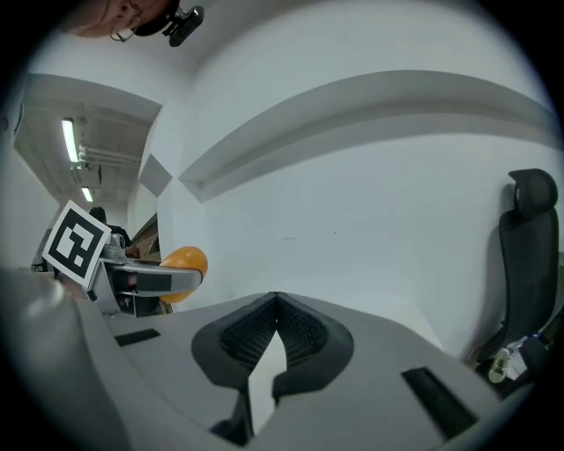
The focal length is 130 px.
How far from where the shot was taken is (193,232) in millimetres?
719

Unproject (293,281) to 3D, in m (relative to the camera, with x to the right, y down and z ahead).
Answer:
(0.047, 0.217, 0.501)

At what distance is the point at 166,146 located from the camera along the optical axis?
591 millimetres

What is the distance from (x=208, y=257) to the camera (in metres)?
0.758

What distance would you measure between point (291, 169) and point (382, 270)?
481 mm

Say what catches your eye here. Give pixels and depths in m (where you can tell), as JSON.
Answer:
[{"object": "food", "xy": [182, 262], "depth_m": 0.147}, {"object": "black chair", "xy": [527, 255]}]

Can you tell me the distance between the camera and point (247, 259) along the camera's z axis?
60.5 cm

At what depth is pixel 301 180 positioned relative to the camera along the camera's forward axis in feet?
1.547

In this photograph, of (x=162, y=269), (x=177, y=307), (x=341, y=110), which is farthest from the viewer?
(x=177, y=307)

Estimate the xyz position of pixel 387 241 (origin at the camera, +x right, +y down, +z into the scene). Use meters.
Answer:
(0.330, 0.048, 0.349)

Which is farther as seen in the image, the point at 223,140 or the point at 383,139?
the point at 223,140

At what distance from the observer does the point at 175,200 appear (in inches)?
25.43

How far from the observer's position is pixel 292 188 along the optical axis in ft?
1.608

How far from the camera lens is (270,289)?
549 mm

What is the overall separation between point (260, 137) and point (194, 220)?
1.987ft

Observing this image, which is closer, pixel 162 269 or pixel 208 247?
pixel 162 269

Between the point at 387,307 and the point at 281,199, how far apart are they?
0.550m

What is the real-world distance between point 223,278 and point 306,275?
492 mm
